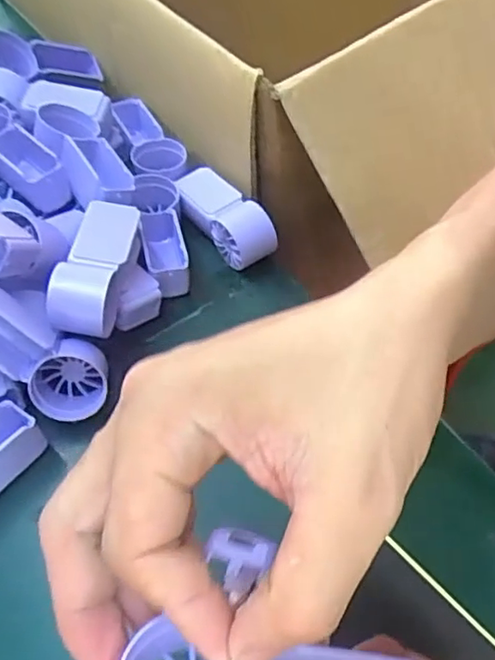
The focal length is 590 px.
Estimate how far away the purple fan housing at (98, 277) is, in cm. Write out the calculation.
Opposite edges: (115, 203), (71, 333)
Physical size ≈ 8.4 cm
Apparent size = √((115 − 71)² + (333 − 203)²) = 137 px
Distance from the camera = focal length × physical size / apparent size = 590 × 8.4 / 137 = 36.2 cm
